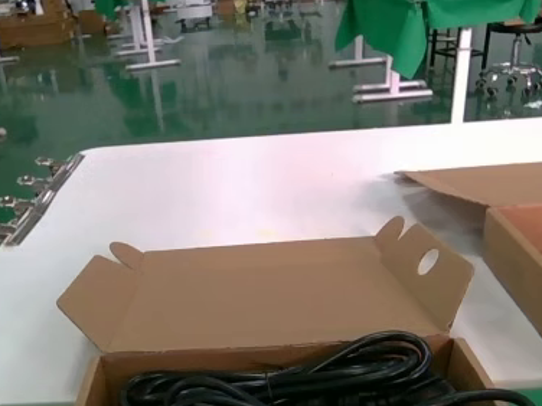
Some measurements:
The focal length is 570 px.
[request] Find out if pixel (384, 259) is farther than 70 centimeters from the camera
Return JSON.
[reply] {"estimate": false}
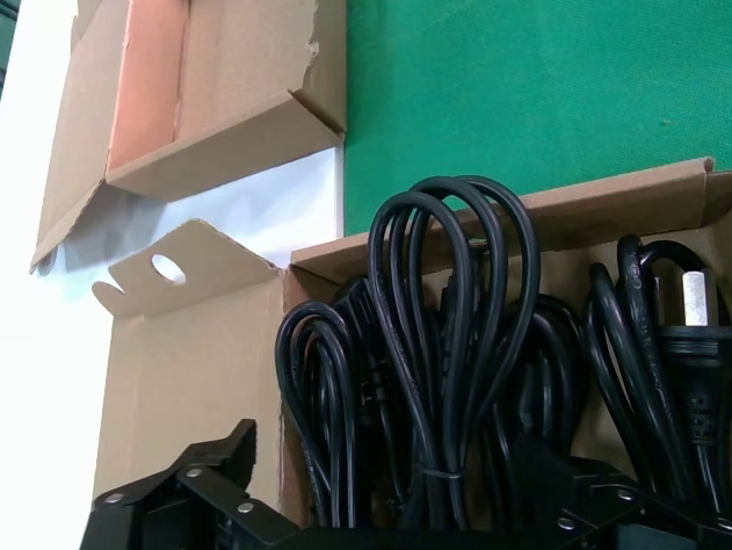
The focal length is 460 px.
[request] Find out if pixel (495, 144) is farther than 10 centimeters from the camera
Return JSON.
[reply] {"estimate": true}
